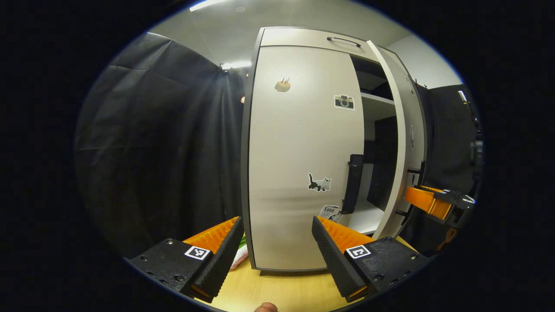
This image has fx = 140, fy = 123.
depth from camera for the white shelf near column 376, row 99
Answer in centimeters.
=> 29.6
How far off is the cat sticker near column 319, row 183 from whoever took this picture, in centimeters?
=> 27.7
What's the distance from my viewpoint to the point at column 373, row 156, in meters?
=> 0.550
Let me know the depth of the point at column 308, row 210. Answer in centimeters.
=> 28.2
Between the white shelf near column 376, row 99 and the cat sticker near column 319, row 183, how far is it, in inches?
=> 12.9
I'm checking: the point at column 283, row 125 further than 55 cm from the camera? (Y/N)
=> N
